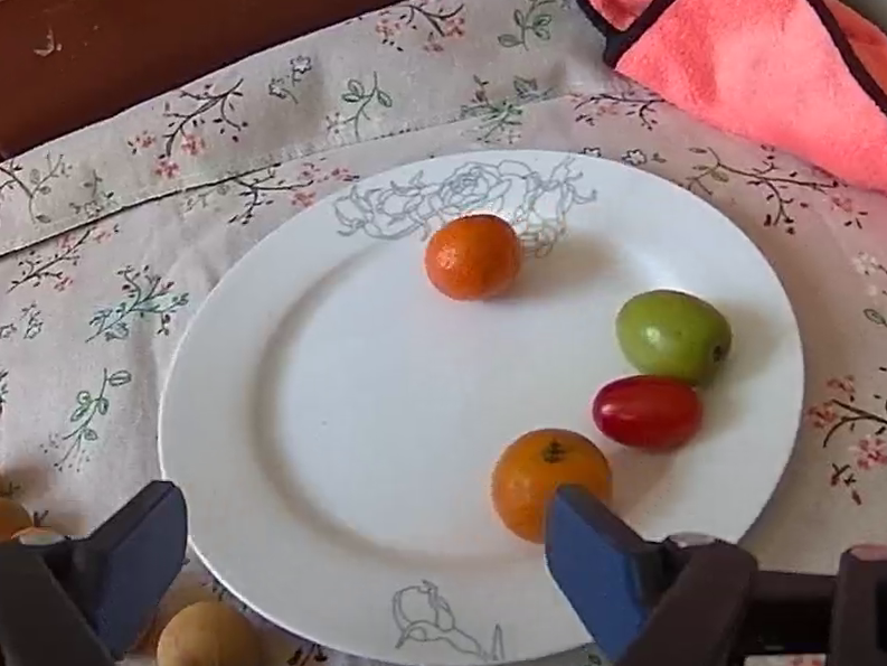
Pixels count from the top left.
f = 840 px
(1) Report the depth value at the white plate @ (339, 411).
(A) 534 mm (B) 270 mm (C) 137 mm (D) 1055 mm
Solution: (B)
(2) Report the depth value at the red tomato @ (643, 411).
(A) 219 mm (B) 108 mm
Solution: (A)
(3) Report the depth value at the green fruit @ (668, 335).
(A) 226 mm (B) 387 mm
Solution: (A)
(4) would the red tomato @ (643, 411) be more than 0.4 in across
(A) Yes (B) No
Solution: (A)
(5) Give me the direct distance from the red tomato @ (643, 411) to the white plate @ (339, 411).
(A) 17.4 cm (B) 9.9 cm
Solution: (B)
